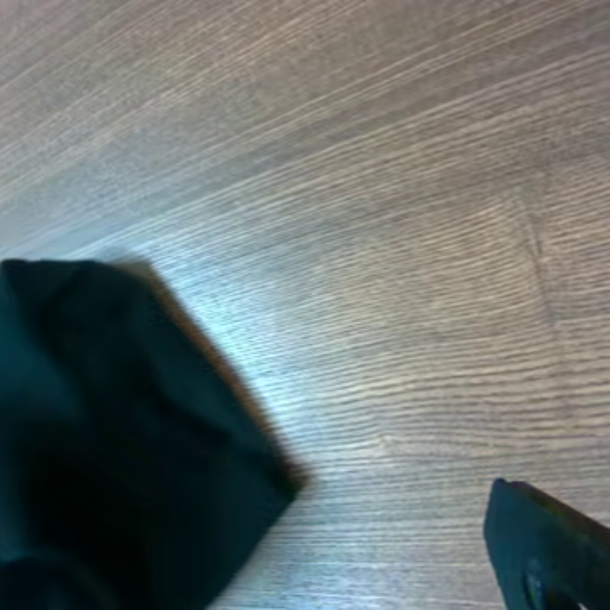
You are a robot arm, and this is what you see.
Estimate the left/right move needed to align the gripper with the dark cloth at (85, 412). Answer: left: 9.4 cm
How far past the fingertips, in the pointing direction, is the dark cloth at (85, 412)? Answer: about 18.1 cm
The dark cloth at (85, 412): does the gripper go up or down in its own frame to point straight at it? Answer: down
